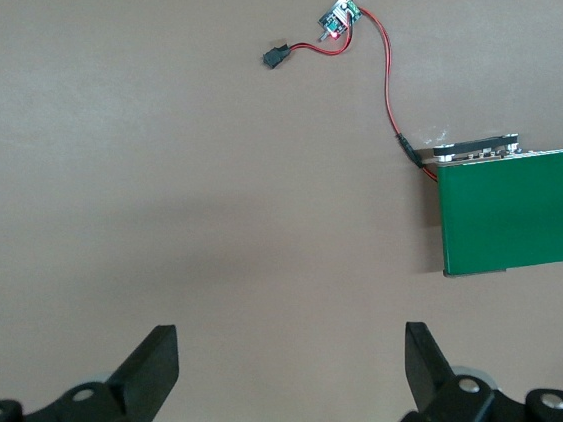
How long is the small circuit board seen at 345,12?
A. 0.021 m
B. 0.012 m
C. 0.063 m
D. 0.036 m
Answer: C
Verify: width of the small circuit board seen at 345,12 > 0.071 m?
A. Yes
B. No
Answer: B
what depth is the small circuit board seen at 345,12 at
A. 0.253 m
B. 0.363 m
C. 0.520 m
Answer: C
